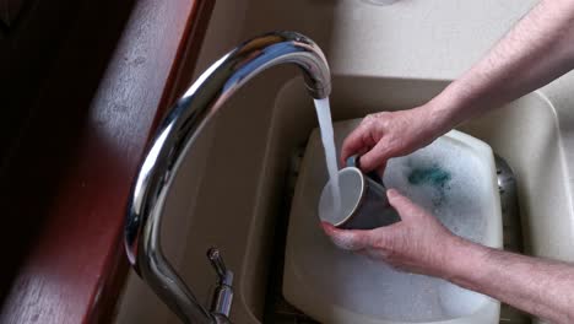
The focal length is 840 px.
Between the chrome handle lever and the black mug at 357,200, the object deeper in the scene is the black mug.
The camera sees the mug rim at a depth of 1.11 m.
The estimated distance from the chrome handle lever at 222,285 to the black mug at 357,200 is 0.24 m.
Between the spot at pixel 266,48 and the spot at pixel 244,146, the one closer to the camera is the spot at pixel 266,48.
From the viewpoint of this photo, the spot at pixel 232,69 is 0.79 m away.
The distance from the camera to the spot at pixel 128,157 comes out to 0.96 m.
